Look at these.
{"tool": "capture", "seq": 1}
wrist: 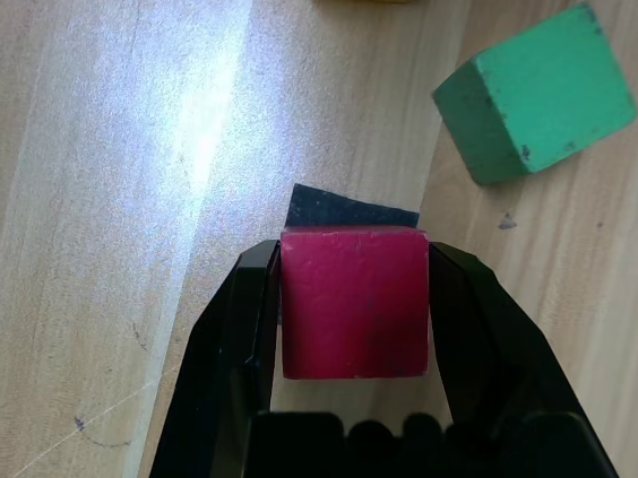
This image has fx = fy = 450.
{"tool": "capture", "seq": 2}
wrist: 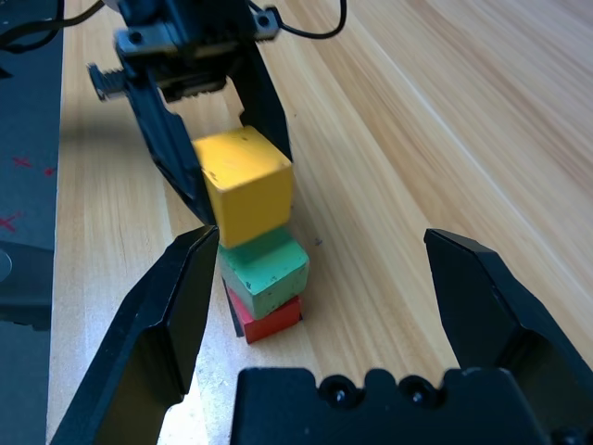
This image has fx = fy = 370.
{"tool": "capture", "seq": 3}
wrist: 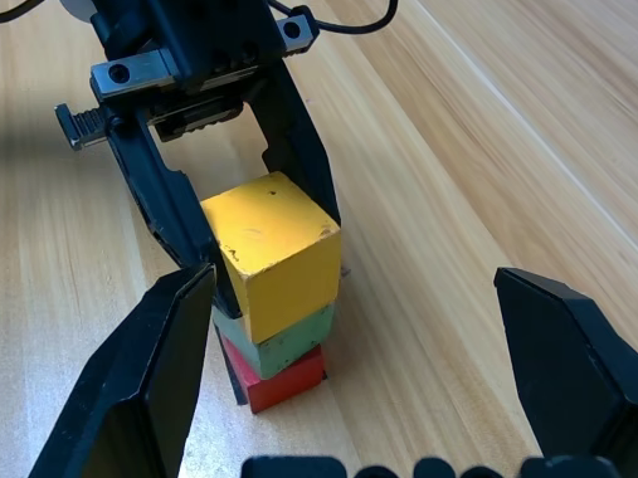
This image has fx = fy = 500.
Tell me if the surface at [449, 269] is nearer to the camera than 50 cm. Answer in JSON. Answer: {"answer": true}
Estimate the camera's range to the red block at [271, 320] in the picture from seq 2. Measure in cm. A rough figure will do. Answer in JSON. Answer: {"answer_cm": 24}
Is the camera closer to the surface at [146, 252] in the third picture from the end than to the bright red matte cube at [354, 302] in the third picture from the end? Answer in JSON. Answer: {"answer": false}
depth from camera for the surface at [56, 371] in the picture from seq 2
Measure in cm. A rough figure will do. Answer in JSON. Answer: {"answer_cm": 24}
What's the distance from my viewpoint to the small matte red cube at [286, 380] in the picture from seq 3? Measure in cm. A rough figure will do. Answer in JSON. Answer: {"answer_cm": 24}
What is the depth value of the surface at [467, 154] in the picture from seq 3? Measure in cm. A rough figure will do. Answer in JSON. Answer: {"answer_cm": 37}
